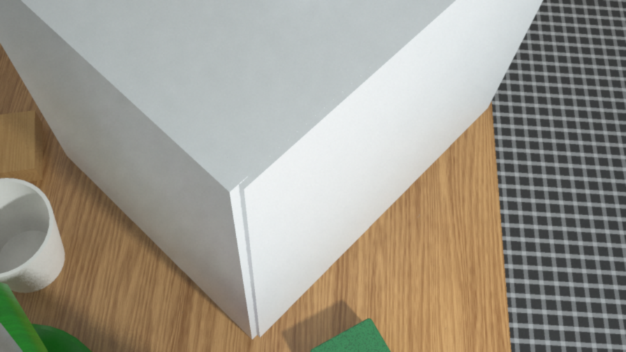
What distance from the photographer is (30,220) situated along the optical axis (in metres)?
0.603

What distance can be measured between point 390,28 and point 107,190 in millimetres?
346

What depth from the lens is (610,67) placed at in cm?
184.7

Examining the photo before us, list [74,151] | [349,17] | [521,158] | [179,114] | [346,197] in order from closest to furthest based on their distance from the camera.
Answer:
[179,114], [349,17], [346,197], [74,151], [521,158]

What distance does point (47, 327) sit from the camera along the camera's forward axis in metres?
0.551

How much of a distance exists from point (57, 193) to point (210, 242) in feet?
0.889

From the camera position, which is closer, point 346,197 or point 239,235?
point 239,235

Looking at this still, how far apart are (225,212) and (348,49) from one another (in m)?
0.107

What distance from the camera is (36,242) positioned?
613 mm

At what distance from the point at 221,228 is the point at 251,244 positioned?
0.020 meters

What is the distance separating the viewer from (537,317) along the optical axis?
1529mm

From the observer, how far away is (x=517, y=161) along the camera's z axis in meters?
1.704

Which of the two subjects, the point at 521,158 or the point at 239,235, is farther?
the point at 521,158

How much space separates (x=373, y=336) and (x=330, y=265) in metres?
0.080

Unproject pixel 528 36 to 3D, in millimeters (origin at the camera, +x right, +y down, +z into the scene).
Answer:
(593, -383, 1881)

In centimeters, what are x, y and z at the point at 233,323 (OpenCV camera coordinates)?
(-6.9, 12.8, 59.2)

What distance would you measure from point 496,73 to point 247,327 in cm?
31.2

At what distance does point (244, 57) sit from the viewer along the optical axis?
35.4cm

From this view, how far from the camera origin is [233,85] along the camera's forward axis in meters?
0.346

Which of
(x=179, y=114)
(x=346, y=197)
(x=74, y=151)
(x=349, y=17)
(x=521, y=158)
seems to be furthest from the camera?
(x=521, y=158)

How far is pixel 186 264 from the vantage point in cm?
56.8

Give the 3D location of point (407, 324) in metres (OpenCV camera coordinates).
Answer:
(0.083, 0.130, 0.599)

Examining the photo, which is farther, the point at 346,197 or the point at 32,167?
the point at 32,167
